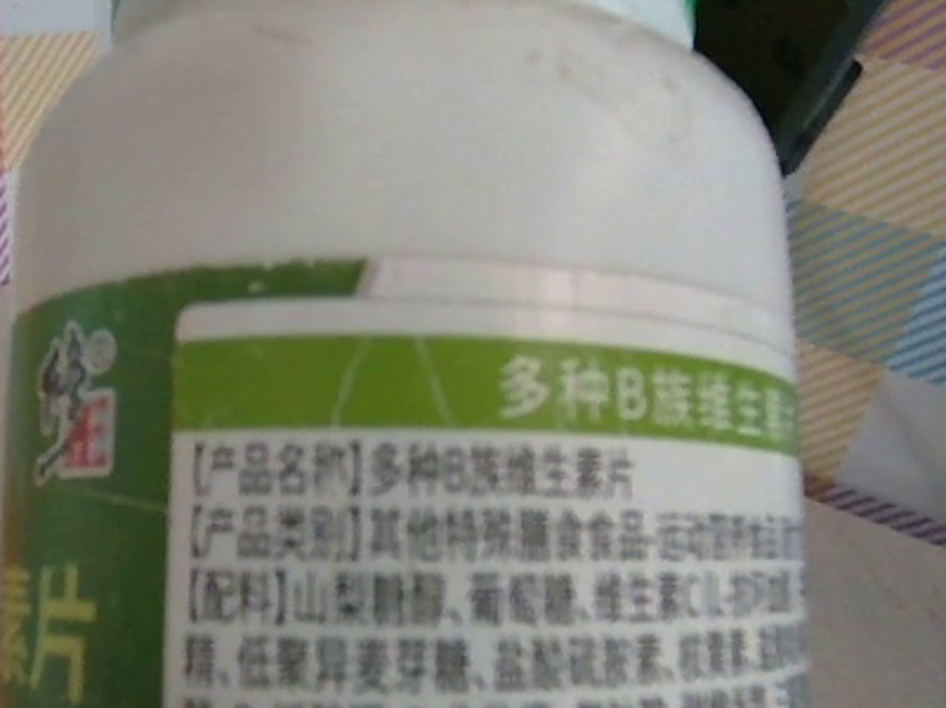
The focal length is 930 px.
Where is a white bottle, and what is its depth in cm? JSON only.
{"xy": [402, 687], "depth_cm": 4.6}
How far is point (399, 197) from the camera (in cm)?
5.0
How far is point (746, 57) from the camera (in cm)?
14.3
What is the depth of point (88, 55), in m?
0.664
